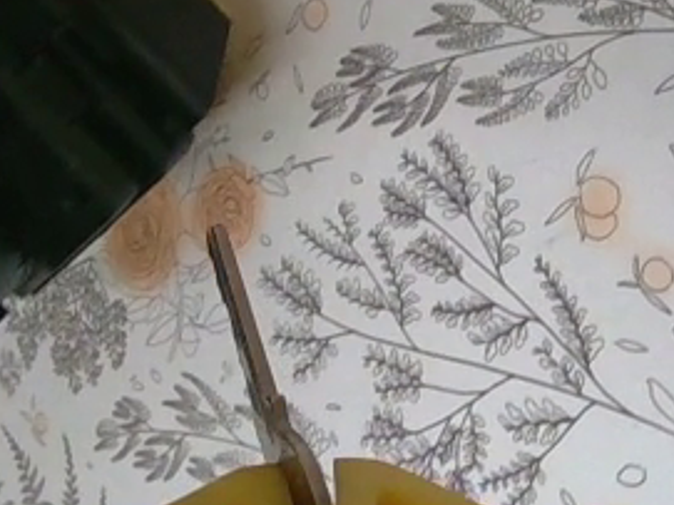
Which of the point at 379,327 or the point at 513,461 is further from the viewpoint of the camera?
the point at 379,327

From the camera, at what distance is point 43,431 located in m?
0.357

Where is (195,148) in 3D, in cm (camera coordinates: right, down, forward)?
(-4.4, -3.3, 30.0)

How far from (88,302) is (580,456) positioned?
18.7 cm

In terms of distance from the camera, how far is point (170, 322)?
30.8cm

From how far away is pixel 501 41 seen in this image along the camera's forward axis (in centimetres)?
22.6

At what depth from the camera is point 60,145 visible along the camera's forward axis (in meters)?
0.218

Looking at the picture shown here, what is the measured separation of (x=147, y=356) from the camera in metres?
0.316

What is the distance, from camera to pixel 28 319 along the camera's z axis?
36.5cm

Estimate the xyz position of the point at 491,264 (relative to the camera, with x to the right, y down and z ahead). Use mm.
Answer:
(35, 2, 229)

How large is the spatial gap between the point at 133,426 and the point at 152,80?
131 millimetres

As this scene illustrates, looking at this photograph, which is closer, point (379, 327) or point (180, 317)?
point (379, 327)

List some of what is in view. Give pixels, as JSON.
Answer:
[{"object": "key", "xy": [244, 339]}]

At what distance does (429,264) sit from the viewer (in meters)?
0.241

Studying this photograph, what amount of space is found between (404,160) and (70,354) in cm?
16.1

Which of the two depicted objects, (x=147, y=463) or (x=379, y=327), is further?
(x=147, y=463)

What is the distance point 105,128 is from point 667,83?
5.00 inches

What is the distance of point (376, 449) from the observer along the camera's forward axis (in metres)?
0.253
